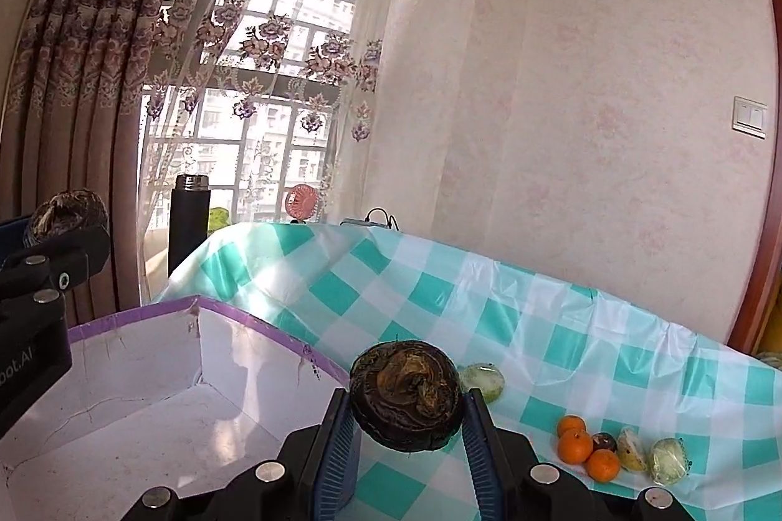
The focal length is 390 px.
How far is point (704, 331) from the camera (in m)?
0.70
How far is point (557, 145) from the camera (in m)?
0.95
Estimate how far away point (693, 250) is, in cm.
70.6
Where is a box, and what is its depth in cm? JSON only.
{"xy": [112, 424], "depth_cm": 31.6}
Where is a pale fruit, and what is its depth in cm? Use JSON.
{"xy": [485, 377], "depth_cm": 50.5}
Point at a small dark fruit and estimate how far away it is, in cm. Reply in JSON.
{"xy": [604, 442], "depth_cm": 40.6}
